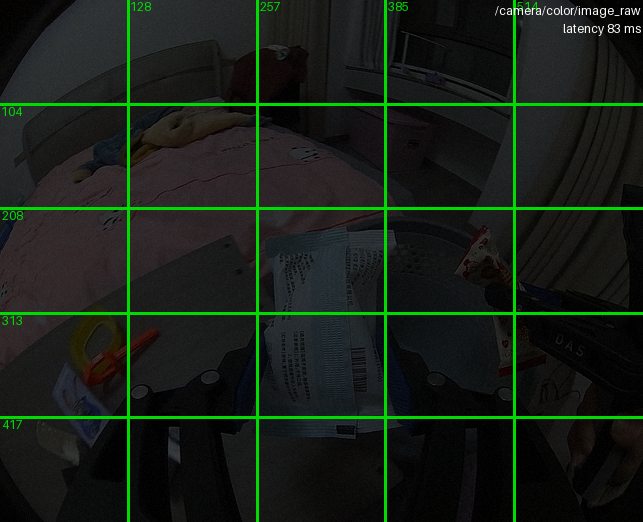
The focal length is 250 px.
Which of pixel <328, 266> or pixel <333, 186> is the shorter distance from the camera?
pixel <328, 266>

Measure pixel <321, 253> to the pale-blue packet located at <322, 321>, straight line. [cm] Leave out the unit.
4

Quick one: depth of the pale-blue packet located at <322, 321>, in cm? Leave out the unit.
11

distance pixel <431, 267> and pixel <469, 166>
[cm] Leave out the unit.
183

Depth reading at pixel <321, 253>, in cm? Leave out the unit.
13

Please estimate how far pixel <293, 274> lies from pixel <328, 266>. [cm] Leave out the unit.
2

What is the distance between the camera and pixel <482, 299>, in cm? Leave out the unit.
28

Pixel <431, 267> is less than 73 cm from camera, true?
Yes

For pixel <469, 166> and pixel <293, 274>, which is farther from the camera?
pixel <469, 166>

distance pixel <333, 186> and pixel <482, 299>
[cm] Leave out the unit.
40

